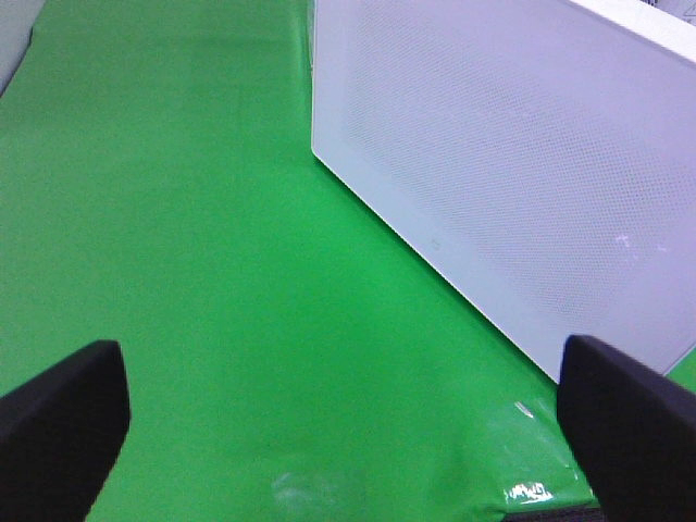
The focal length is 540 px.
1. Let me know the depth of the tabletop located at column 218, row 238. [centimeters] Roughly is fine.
45cm.
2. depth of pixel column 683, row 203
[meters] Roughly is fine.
0.24m from the camera.
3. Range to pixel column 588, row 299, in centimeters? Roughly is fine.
About 31cm.
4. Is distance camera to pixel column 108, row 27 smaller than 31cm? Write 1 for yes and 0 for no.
0
